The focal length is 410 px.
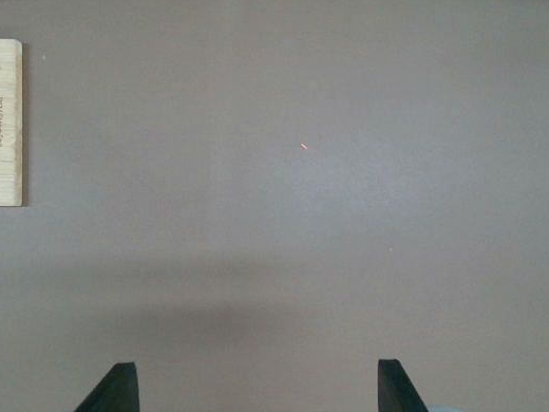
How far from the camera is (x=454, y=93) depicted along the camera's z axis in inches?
23.03

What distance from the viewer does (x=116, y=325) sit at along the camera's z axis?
59.6cm

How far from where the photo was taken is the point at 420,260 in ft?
1.909

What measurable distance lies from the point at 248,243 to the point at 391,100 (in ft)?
0.954

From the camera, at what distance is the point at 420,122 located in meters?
0.586

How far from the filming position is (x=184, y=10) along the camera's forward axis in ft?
1.974

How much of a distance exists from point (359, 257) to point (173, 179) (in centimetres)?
29.1

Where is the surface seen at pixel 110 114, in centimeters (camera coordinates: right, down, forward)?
(-23.8, -13.3, 60.3)

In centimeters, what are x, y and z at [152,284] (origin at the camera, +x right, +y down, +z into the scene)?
(-17.7, 11.5, 59.6)

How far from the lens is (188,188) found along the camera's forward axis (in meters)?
0.597

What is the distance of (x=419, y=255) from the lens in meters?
0.582

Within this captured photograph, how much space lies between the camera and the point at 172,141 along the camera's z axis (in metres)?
0.599

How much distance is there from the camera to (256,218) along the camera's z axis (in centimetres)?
59.2

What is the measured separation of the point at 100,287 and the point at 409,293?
44.9 cm

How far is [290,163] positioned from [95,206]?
0.291 m

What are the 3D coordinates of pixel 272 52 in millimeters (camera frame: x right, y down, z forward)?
(-2, -221, 596)

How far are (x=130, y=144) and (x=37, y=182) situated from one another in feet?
0.487

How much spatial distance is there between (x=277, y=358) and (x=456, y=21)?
55.3 cm
